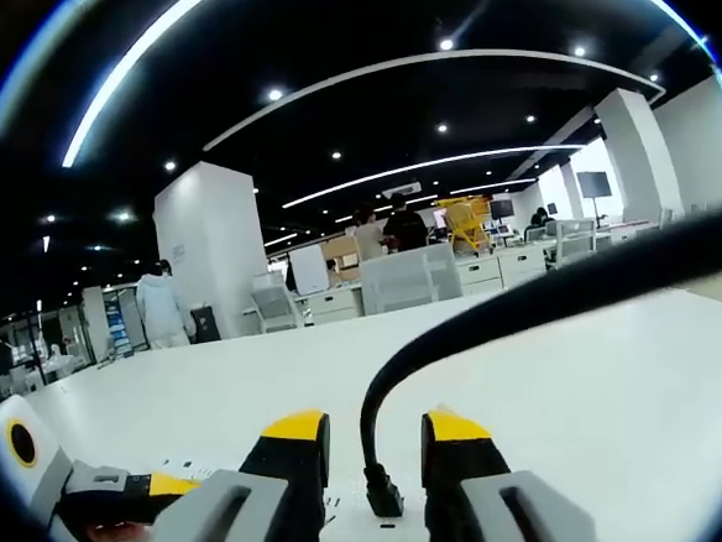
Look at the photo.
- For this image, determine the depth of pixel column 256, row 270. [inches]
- 122.2 in
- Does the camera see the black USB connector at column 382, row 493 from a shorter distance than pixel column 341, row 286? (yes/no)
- Yes
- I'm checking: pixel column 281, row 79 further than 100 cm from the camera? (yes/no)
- Yes
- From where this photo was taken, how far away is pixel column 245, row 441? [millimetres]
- 210 mm
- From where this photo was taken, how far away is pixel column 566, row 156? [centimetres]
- 415.6 cm
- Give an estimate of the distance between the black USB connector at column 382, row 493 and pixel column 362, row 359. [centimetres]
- 30.4 cm
